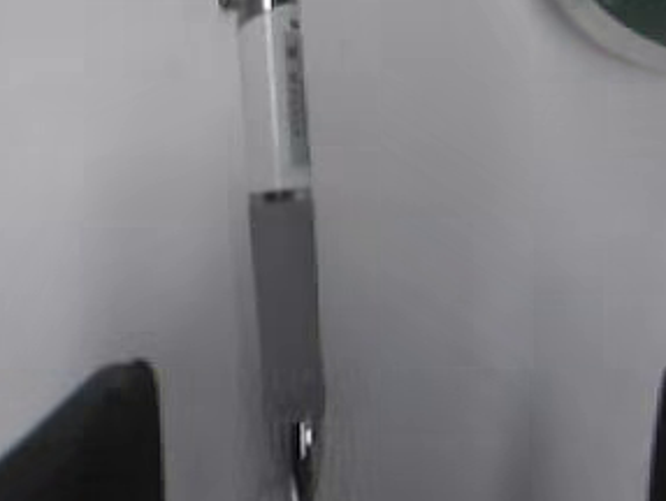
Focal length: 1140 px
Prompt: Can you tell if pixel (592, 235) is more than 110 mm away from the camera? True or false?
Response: True

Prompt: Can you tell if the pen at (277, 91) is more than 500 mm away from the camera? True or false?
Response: False

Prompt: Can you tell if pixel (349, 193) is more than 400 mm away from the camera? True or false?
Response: False

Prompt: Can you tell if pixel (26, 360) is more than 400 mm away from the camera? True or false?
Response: False

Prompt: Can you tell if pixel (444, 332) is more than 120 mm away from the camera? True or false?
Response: True

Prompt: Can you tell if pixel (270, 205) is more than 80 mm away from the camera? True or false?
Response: True

